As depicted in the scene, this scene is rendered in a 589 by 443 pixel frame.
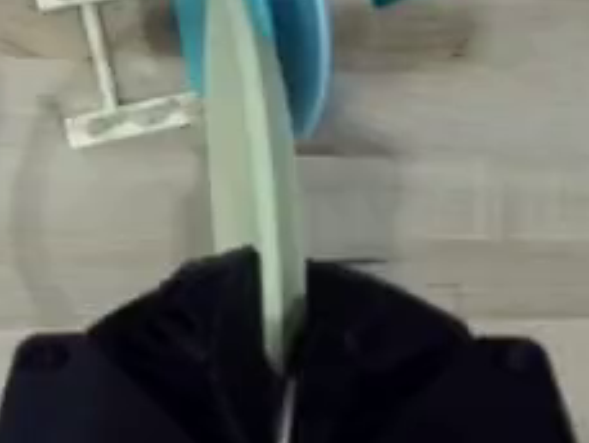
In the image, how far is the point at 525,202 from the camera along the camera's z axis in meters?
0.54

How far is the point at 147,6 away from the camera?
477 millimetres

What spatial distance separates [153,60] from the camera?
480 millimetres

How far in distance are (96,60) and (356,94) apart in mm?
139

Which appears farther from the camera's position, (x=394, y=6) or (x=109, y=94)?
(x=394, y=6)

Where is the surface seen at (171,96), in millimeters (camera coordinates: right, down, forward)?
(-62, -63, 470)

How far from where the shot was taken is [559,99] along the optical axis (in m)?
0.54

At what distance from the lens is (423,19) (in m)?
0.51

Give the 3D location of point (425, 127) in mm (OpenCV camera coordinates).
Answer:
(72, -52, 519)

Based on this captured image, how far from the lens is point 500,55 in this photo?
0.53m

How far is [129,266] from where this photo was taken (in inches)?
19.18

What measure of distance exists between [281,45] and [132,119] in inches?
3.79

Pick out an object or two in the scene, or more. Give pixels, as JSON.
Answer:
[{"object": "cream plate", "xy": [250, 155]}]

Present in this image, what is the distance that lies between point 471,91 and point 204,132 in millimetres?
151

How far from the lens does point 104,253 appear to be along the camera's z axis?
19.04 inches

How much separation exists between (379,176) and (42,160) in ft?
0.59

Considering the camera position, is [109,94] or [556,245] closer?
[109,94]
